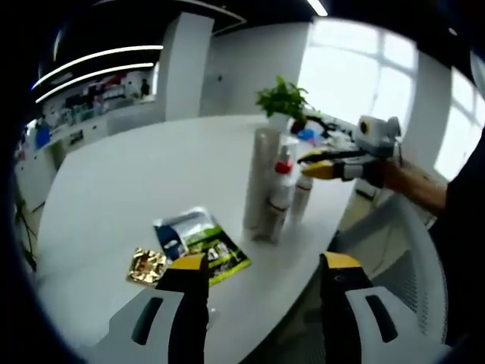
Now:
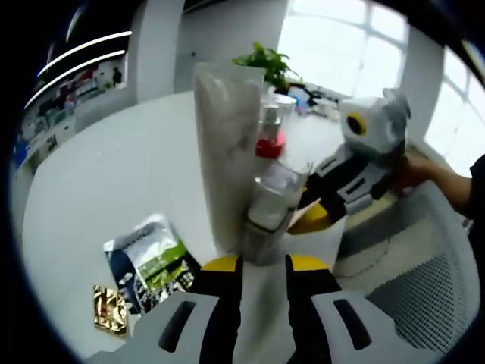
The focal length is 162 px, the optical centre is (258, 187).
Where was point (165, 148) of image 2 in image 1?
[203, 163]
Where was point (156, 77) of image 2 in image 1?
[184, 97]
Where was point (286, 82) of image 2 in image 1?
[304, 115]
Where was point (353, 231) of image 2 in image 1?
[342, 233]
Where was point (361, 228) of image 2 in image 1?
[348, 230]
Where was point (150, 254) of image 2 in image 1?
[194, 230]
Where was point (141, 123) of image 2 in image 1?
[178, 139]
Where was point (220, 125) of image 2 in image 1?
[263, 153]
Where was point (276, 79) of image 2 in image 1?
[295, 112]
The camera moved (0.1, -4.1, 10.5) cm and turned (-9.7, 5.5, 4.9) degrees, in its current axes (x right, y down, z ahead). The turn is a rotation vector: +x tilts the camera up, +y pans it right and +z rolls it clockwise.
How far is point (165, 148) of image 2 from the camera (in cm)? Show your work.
Match in image 1: (203, 163)
Lens distortion: too large to triangulate
Depth ~ 33.8 cm
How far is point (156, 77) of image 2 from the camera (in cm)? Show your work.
Match in image 1: (184, 97)
Lens distortion: too large to triangulate
Depth ~ 170.7 cm
